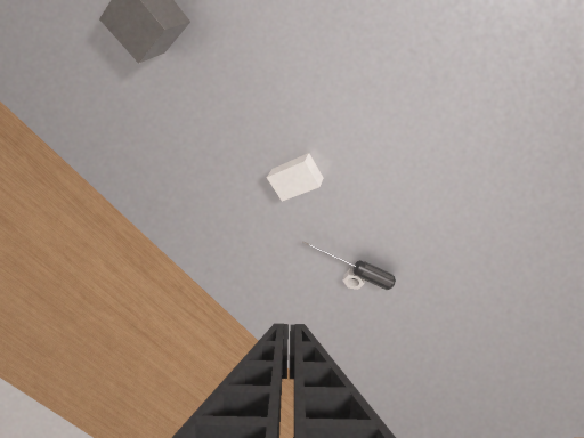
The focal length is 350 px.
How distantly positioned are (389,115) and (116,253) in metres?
1.760

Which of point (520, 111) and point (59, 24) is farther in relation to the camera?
point (59, 24)

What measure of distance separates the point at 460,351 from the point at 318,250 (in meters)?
0.279

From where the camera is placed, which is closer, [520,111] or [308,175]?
[520,111]

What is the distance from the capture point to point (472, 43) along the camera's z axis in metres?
0.309

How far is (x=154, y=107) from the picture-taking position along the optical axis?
432mm

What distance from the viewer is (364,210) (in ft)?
1.437

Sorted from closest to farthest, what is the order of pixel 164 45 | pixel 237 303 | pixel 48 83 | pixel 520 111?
pixel 520 111, pixel 164 45, pixel 48 83, pixel 237 303

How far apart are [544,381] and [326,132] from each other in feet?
1.631

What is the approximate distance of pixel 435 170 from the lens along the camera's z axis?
1.261 feet

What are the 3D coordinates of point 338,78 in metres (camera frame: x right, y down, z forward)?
(0.046, -0.141, 0.355)

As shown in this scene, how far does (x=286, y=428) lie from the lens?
8.054 ft

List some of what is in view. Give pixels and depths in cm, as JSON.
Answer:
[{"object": "cube", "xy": [145, 25], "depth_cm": 32.6}, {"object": "screwdriver", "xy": [366, 272], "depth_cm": 47.0}, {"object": "block", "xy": [295, 177], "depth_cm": 41.1}]

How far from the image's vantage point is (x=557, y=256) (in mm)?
405

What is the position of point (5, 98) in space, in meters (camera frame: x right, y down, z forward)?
(-0.394, -0.165, 0.488)

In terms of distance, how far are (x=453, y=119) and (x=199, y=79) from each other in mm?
273

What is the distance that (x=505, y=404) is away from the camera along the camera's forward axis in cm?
58.4

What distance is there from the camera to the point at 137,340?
2285 millimetres
